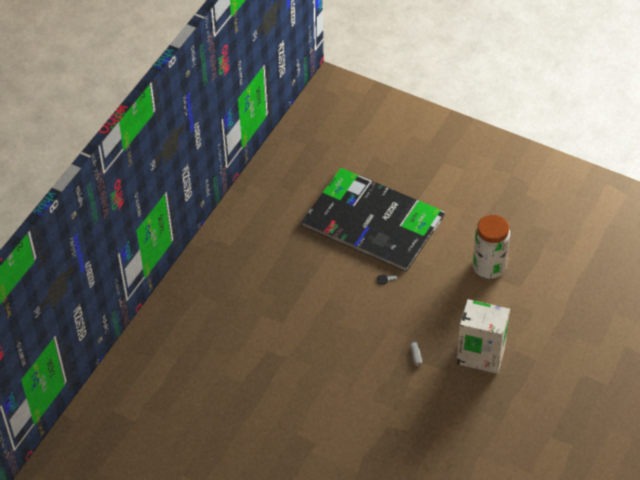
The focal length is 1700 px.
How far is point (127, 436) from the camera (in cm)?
311.3
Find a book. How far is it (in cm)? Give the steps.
Location: (373, 219)
Edge pixels: (320, 195), (426, 242)
Apparent size = sqrt((426 - 320)^2 + (242 - 195)^2) = 116 px
Real size ≈ 24.2 cm
Distance = focal length * real size / apparent size = 1700 * 24.2 / 116 = 354.7 cm
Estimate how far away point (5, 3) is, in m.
4.851
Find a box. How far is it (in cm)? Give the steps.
Location: (482, 336)
Edge pixels: (459, 331), (505, 341)
Apparent size = sqrt((505 - 459)^2 + (341 - 331)^2) = 47 px
Real size ≈ 8.6 cm
Distance = focal length * real size / apparent size = 1700 * 8.6 / 47 = 311.1 cm
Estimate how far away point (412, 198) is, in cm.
343.2
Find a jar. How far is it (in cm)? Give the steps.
Location: (491, 246)
Edge pixels: (474, 244), (507, 247)
Apparent size = sqrt((507 - 474)^2 + (247 - 244)^2) = 33 px
Real size ≈ 6.3 cm
Distance = focal length * real size / apparent size = 1700 * 6.3 / 33 = 324.5 cm
